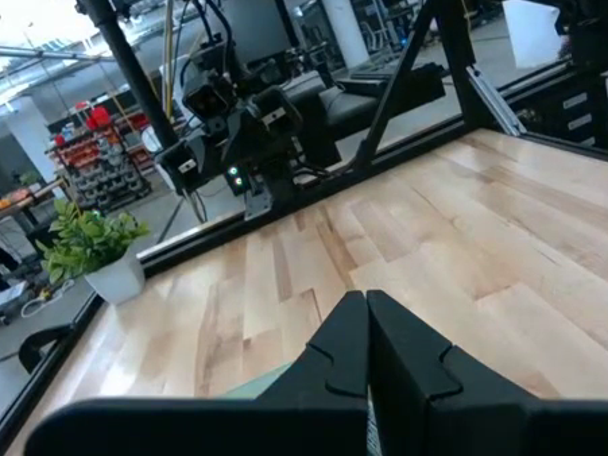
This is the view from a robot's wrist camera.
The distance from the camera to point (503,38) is 4131 mm.
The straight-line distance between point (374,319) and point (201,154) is 523 mm.
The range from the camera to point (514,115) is 675 mm.
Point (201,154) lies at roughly 576 mm from the camera.
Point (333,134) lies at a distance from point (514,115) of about 486 mm.
